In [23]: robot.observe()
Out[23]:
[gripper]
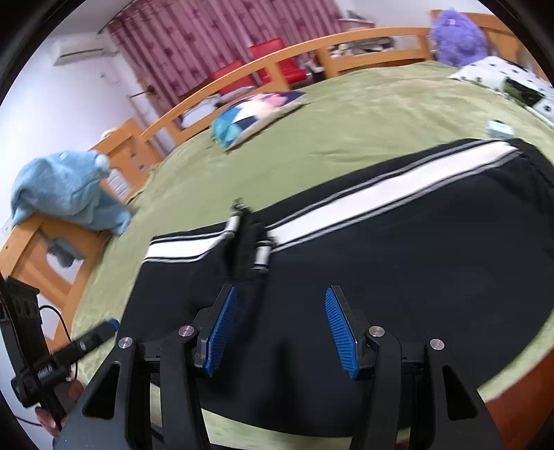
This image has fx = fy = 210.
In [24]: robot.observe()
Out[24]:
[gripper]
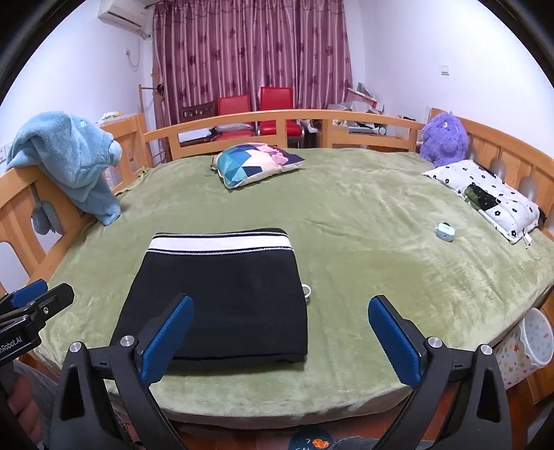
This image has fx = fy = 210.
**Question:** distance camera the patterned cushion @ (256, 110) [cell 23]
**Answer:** about 0.621 meters

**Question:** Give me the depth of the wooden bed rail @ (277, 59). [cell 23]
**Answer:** about 0.781 meters

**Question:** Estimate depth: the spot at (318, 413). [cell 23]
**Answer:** about 0.115 meters

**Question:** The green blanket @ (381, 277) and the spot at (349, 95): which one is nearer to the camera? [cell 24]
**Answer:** the green blanket @ (381, 277)

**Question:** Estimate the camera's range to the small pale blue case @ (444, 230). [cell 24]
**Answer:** about 0.479 meters

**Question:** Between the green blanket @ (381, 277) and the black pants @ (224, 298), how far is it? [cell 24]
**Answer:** about 0.300 meters

